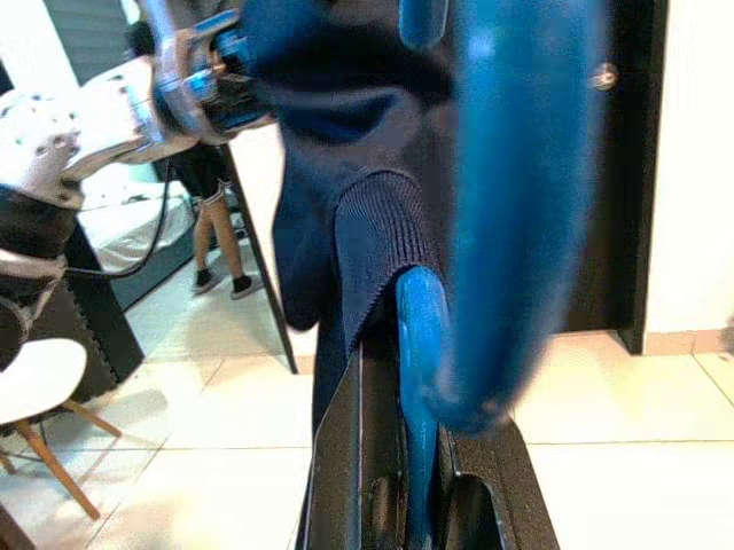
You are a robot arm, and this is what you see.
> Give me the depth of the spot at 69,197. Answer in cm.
29.7 centimetres.
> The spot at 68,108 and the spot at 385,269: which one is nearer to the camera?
The spot at 385,269.
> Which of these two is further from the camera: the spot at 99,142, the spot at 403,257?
The spot at 99,142.
